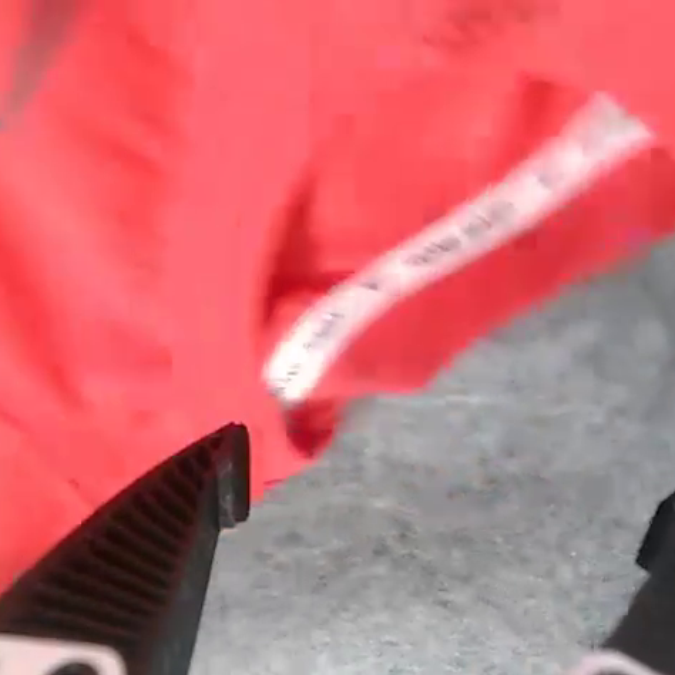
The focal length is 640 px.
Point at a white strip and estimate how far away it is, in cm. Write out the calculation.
Pixel: (457, 249)
Endpoints: (266, 382), (628, 116)
Size in the image = √((628 − 266)² + (382 − 116)²) = 449 px
Real size ≈ 10.4 cm
Depth = focal length × real size / size in the image = 640 × 10.4 / 449 = 14.8 cm
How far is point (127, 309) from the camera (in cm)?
17.4
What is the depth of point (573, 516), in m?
0.191
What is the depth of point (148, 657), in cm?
7.9
